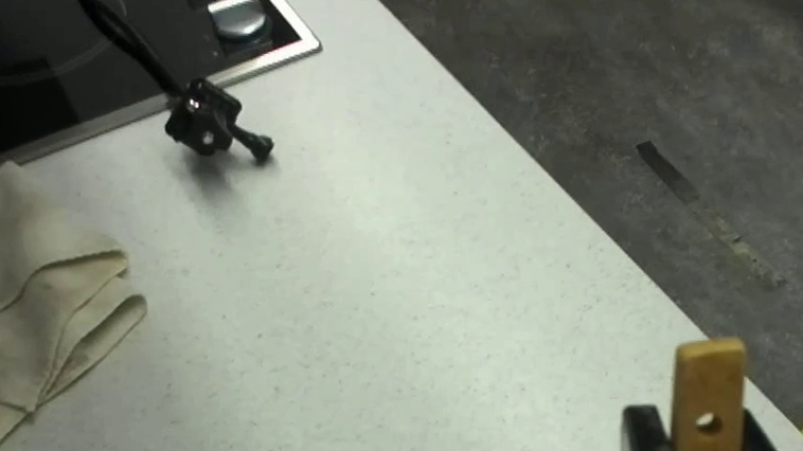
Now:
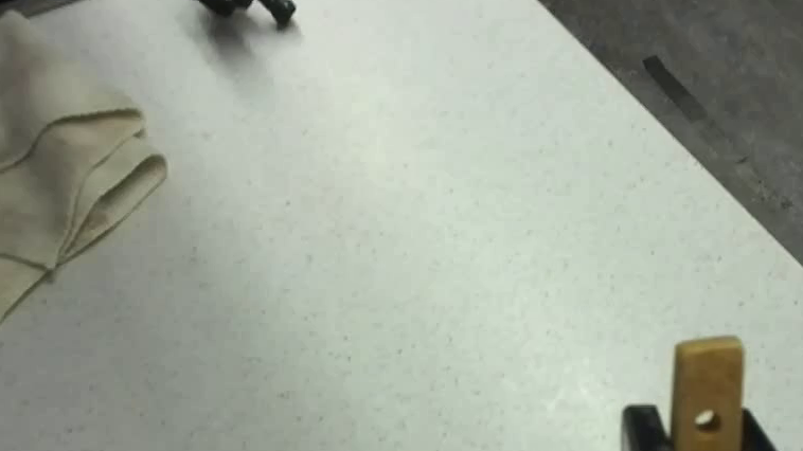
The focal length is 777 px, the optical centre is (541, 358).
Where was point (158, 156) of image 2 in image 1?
[138, 295]
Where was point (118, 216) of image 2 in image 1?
[97, 355]
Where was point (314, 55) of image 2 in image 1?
[290, 189]
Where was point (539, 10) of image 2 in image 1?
[503, 139]
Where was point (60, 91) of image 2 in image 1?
[49, 237]
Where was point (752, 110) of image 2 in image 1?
[744, 190]
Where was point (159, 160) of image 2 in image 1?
[139, 299]
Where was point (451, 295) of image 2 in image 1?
[412, 424]
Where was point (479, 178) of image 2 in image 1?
[442, 305]
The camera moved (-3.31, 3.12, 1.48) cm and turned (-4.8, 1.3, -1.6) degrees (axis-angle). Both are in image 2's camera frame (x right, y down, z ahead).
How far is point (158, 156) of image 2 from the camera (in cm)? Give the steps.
Same point in image 1: (138, 295)
Lens distortion: small
With the camera's turn undone = (138, 295) rotated by (4.8, -1.3, 1.6) degrees = (114, 216)
Disparity in y = 216 - 156 = 60 px
Pixels from centre = 216 - 358 = -142 px
Depth = (focal length × move down - pixels from centre × move ahead) / disparity = (777 × 3.12 - (-142) × 1.48) / 60 = (2424.24 - (-210.16)) / 60 = 2634.4 / 60 = 43.9 cm
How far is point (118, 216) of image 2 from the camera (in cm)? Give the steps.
Same point in image 1: (97, 355)
Lens distortion: small
With the camera's turn undone = (97, 355) rotated by (4.8, -1.3, 1.6) degrees = (72, 276)
Disparity in y = 276 - 216 = 60 px
Pixels from centre = 276 - 358 = -82 px
Depth = (focal length × move down - pixels from centre × move ahead) / disparity = (777 × 3.12 - (-82) × 1.48) / 60 = (2424.24 - (-121.36)) / 60 = 2545.6 / 60 = 42.4 cm
